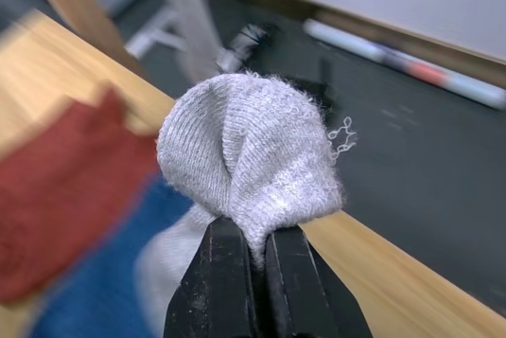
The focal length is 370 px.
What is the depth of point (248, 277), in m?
0.07
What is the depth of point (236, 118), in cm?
9.2
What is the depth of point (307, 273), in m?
0.07
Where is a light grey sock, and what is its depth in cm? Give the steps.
Location: (245, 149)
Edges: (189, 91), (316, 217)
Span in pixels = sqrt((316 - 189)**2 + (217 - 91)**2) = 179 px
Real span ~ 4.4 cm
Distance from the camera = focal length * real span / span in pixels = 370 * 4.4 / 179 = 9.1 cm
